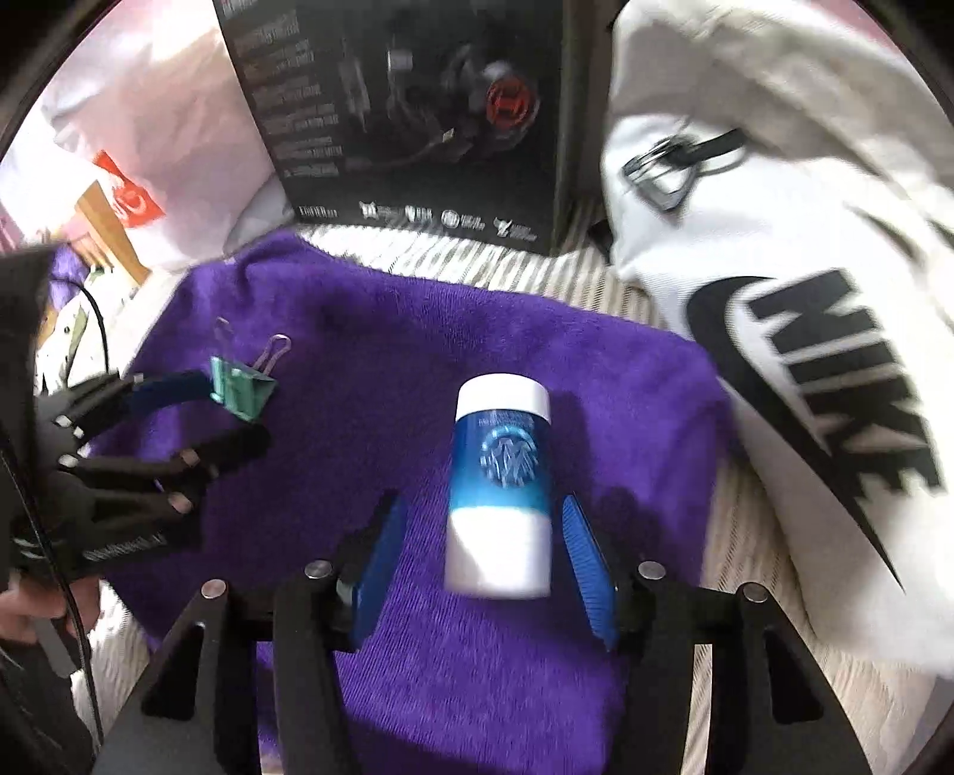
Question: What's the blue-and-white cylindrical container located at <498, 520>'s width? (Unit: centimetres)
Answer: 3.3 cm

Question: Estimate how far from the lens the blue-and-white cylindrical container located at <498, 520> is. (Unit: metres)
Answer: 0.107 m

